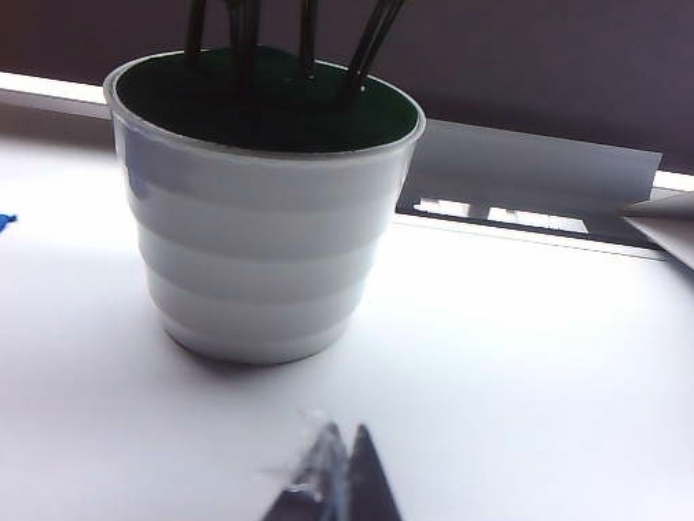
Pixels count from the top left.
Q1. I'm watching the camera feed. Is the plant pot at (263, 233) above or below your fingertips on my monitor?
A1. In the image, the plant pot at (263, 233) is above the fingertips.

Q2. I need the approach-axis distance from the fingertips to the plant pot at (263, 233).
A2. Estimated 17.8 cm.

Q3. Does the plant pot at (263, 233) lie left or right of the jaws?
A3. left

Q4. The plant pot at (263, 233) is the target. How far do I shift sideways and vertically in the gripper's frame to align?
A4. Move the gripper 5.8 cm left and 7.3 cm down.

